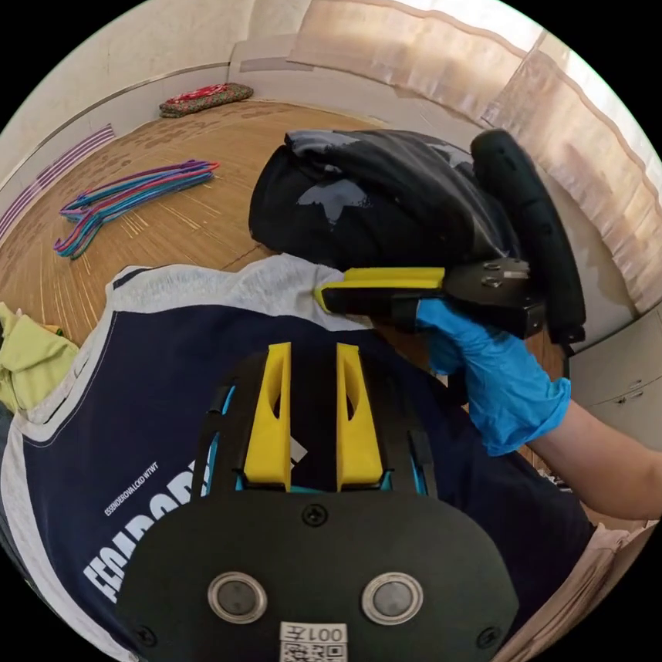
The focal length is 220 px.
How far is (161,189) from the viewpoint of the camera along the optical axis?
12.32 inches

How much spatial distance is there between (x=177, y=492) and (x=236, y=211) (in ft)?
1.321

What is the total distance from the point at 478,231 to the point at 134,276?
0.390 meters

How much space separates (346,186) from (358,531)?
24.4 cm

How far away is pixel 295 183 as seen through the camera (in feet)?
0.687

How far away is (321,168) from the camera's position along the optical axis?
18.8 centimetres

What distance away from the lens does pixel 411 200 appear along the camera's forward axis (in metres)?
0.168

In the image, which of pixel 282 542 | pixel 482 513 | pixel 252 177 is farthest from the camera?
pixel 252 177

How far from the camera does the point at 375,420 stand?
77 mm

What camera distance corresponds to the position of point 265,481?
0.183ft

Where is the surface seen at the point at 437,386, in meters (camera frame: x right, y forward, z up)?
(0.119, 0.219, -0.059)

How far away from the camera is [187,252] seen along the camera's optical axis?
0.875 feet

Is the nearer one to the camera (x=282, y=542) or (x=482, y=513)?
(x=282, y=542)

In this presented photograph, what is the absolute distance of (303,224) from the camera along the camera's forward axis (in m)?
0.221

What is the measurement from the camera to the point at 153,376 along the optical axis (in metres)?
0.164

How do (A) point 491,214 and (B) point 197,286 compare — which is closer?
(A) point 491,214

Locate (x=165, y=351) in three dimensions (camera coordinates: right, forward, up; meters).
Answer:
(-0.163, 0.175, -0.017)

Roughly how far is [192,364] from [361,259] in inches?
7.69

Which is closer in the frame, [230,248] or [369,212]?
[369,212]

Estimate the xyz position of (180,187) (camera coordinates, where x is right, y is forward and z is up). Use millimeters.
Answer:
(-313, 337, 314)

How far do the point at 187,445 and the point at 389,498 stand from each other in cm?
18.3

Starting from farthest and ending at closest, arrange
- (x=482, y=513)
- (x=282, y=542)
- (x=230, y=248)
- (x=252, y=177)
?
(x=252, y=177), (x=230, y=248), (x=482, y=513), (x=282, y=542)

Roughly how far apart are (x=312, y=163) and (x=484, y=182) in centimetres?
19.6
